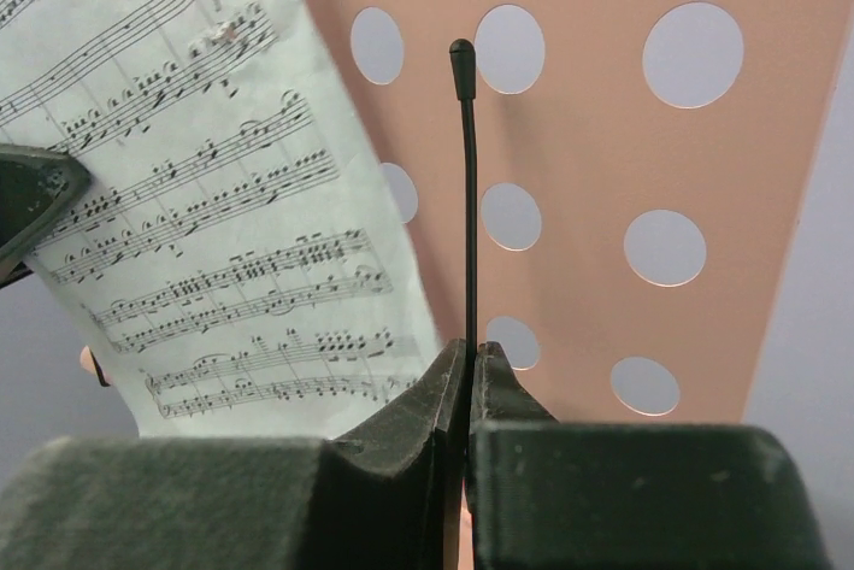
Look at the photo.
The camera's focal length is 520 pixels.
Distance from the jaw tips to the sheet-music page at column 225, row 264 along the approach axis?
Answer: approx. 0.057 m
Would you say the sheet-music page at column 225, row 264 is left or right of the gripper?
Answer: left
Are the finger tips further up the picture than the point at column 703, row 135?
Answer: no
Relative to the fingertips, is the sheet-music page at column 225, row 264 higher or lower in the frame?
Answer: higher
